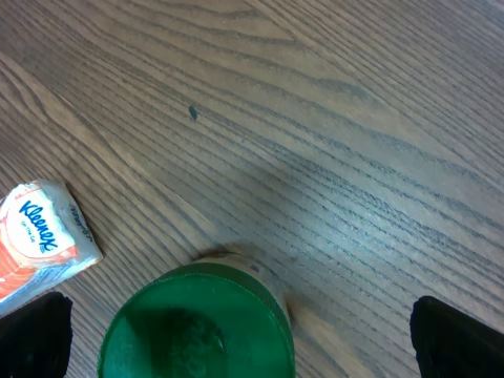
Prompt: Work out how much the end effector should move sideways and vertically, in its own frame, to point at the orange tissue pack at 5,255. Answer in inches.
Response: Move 4.9 inches left and 1.2 inches down.

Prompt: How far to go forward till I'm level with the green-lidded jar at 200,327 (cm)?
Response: 1.0 centimeters in the pointing direction.

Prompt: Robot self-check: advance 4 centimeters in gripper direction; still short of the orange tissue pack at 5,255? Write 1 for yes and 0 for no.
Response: 1

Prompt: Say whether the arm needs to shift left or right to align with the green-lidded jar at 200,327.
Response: Should be left.

